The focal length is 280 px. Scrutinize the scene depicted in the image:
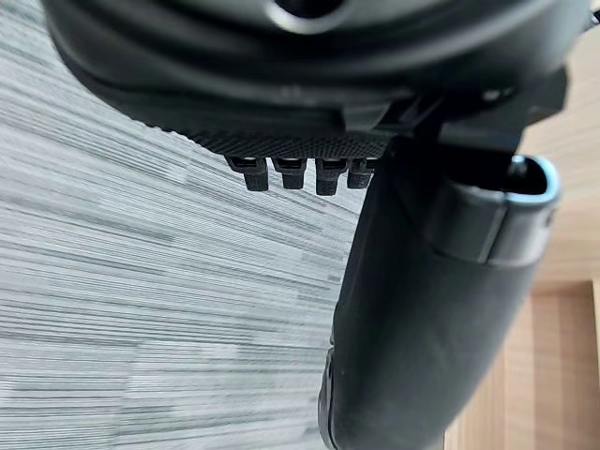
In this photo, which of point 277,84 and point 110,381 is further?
point 110,381

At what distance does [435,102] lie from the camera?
0.150 feet

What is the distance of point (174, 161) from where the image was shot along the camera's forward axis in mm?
599

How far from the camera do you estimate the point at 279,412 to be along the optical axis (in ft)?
2.237

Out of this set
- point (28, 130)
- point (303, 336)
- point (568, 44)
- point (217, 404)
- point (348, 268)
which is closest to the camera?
point (568, 44)

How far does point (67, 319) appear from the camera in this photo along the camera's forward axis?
0.466 m

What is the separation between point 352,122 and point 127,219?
60.3cm

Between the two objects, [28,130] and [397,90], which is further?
[28,130]

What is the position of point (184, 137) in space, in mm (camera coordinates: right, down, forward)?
(-280, -220, 614)

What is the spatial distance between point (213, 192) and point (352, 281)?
0.633 m

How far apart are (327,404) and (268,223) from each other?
65.9cm

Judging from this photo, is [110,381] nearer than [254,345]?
Yes

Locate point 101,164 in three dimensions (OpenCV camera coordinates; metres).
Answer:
(-0.390, -0.136, 0.520)

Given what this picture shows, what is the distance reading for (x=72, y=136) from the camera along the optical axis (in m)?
0.498

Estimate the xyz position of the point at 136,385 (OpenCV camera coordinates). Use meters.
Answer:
(-0.323, 0.271, 0.513)

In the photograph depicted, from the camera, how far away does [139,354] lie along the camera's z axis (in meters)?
0.521

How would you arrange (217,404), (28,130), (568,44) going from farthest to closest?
1. (217,404)
2. (28,130)
3. (568,44)

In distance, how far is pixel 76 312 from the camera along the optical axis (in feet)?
1.554

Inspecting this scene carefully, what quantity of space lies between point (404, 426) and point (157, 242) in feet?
1.959

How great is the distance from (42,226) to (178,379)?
36.2 centimetres

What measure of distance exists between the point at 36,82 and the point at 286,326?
69.0 cm

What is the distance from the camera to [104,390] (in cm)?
48.4

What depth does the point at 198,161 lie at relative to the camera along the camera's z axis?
629mm
